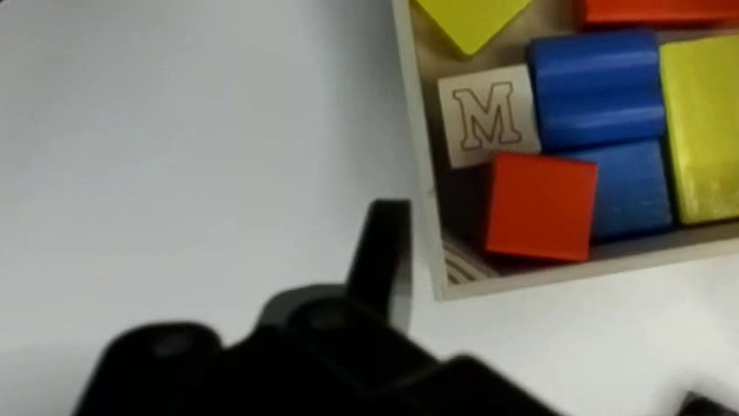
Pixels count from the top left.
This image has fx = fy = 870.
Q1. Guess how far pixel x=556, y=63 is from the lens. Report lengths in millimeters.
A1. 269

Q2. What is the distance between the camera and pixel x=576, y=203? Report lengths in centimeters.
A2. 24.6

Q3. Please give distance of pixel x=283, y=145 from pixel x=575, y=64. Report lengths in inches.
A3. 4.3

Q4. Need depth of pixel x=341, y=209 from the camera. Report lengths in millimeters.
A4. 315

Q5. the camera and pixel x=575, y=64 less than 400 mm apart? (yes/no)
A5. Yes

